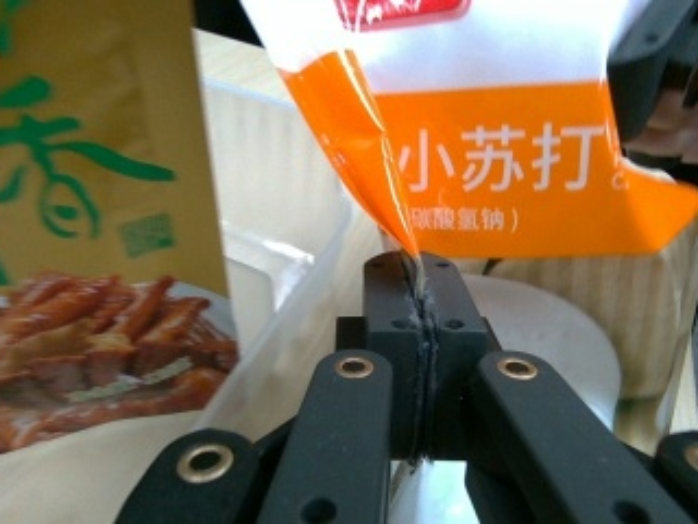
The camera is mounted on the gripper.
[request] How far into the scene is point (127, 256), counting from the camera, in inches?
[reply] 5.8 in.
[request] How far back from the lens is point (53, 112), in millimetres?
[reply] 115 mm.
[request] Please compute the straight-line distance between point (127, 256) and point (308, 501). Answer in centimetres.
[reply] 12.1 cm.
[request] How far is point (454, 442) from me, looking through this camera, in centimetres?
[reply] 8.2 cm.
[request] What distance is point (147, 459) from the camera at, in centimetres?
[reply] 19.9 cm.
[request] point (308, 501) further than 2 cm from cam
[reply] Yes.
